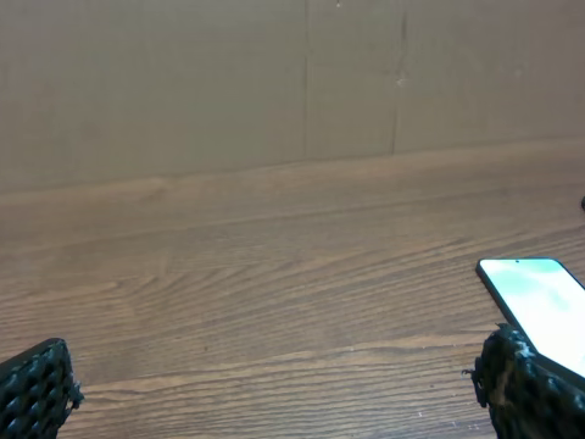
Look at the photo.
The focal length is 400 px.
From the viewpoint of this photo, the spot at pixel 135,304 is 34.9cm away.
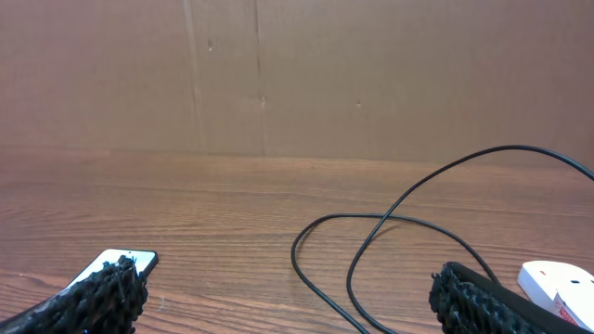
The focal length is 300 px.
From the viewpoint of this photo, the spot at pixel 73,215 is 46.5cm away.
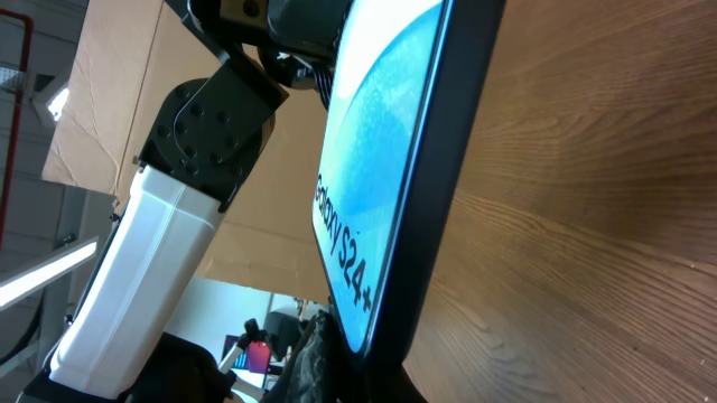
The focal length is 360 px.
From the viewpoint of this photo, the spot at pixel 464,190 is 63.1cm away.
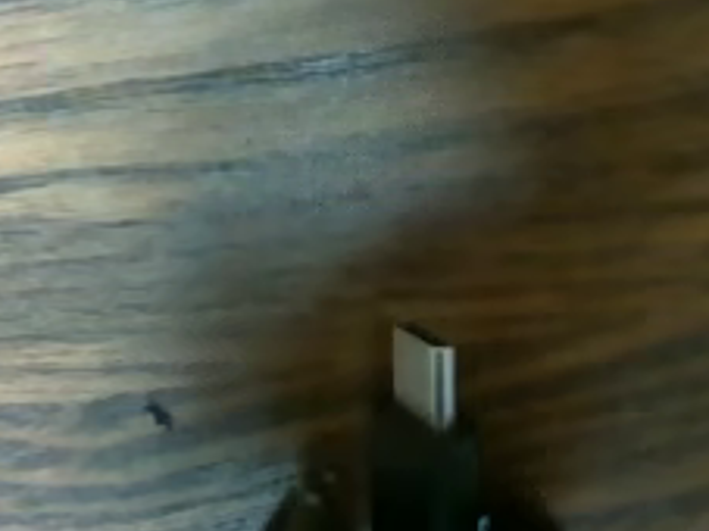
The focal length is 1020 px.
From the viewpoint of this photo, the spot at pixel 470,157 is 8.7cm away.
